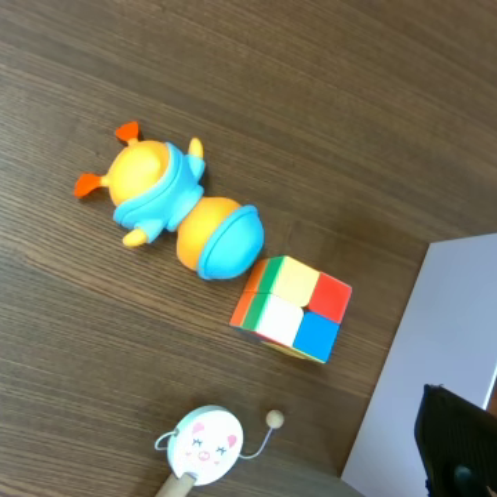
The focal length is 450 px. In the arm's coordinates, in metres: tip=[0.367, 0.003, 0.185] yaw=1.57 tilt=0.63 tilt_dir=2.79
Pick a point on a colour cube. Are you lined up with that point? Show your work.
Colour cube: pixel (294, 298)
Spot straight below the gripper: (126, 340)
Error right in the image ≈ 0.093 m
Error up in the image ≈ 0.026 m
Image right, in the arm's axes = (cos(yaw), sin(yaw)) = (cos(1.57), sin(1.57)) = (0.001, 1.000)
Image up, in the arm's axes = (-sin(yaw), cos(yaw)) = (-1.000, 0.001)
Move = error right × image right + error up × image up = 0.093 × (0.001, 1.000) + 0.026 × (-1.000, 0.001) = (-0.026, 0.093) m
Goal = tip + move = (0.367, 0.003) + (-0.026, 0.093) = (0.341, 0.096) m
Distance to move = √((-0.026)² + 0.093²) = 0.097 m
Lined up (within 0.02 m)? 0.097 ≥ 0.02, so no
